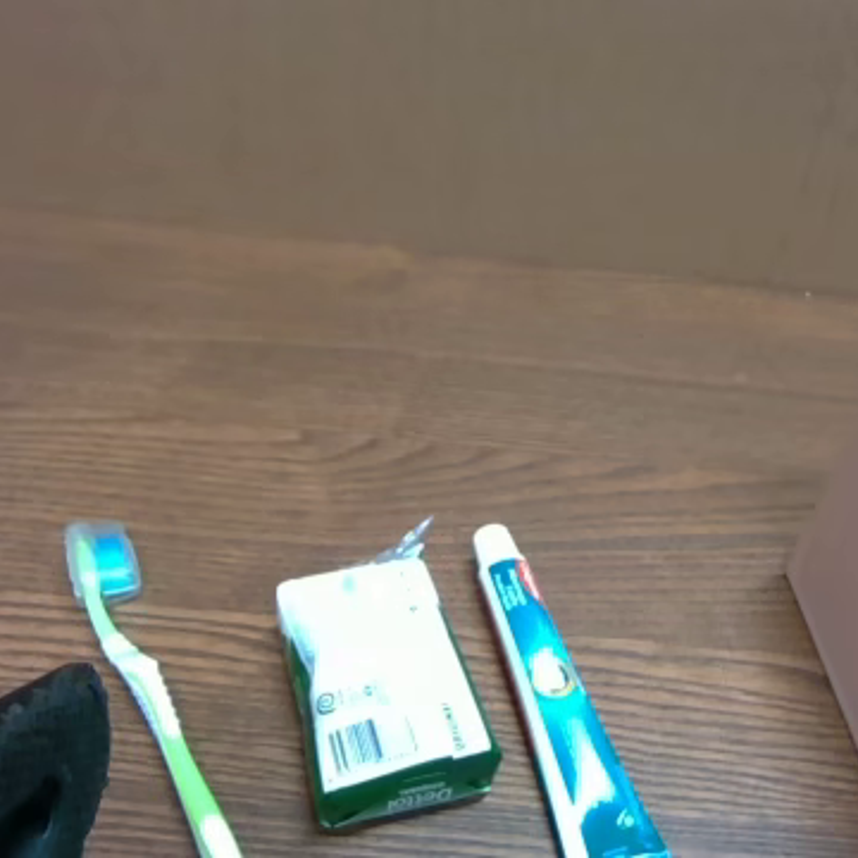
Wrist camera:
<question>whats the distance to the green toothbrush at pixel [101, 558] from the gripper fingers
(in meters) Return JSON.</question>
<answer>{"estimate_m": 0.257}</answer>
<question>gap between jaw tips and the toothpaste tube at pixel [582, 785]? (in meters) Return JSON.</question>
<answer>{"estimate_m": 0.170}</answer>
<question>Figure out the distance from the fingertips to the green packet at pixel [403, 751]. (in meters) Return JSON.</question>
<answer>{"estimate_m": 0.150}</answer>
